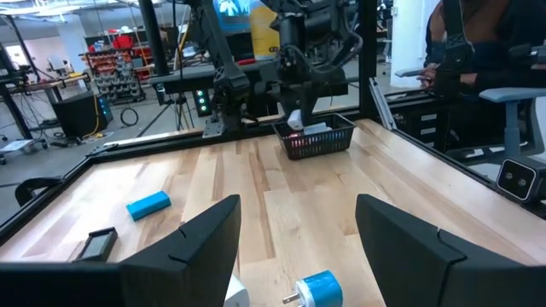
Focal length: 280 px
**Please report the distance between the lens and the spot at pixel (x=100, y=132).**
3679 mm

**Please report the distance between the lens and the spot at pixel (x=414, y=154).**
519 mm

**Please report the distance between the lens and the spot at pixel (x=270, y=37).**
1043 mm

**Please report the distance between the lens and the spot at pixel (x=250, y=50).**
1159 mm

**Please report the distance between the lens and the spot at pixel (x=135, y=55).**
4003 mm

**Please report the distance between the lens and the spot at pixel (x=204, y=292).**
66 mm

